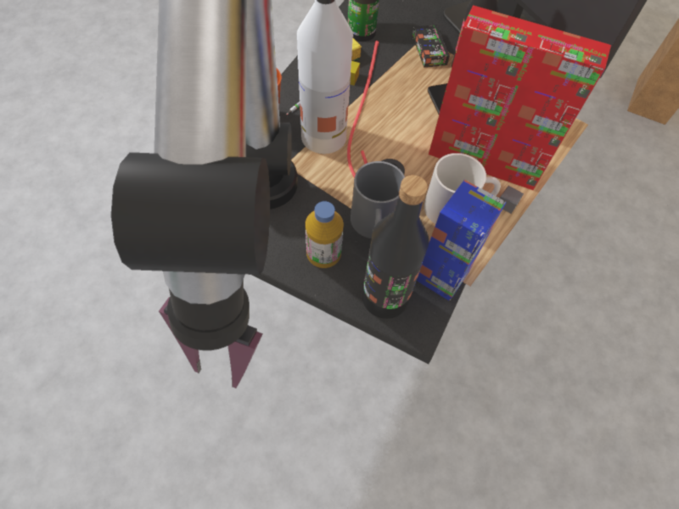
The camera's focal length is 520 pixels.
Figure out whether the mug at (377, 188) or the box at (430, 46) is nearer the camera.
Pretty sure it's the mug.
Answer this for the image: the cube at (511, 198) closer to the camera than the spot at pixel (504, 506)? Reply YES or NO.
YES
Can you tell how far the spot at pixel (345, 383) is from the camera?
It's roughly 160.0 centimeters from the lens.
What's the depth to the spot at pixel (356, 12)?
111.0 centimeters, roughly.
